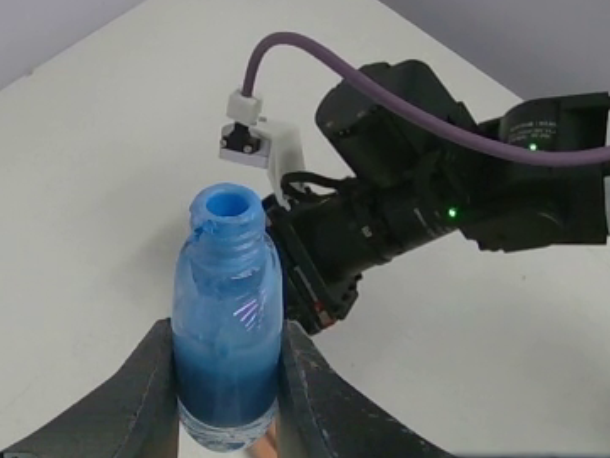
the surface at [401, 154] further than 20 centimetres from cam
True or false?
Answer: true
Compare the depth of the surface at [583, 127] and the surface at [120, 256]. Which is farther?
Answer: I think the surface at [120, 256].
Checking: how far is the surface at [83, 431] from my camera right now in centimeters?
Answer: Its depth is about 8.3 centimetres.
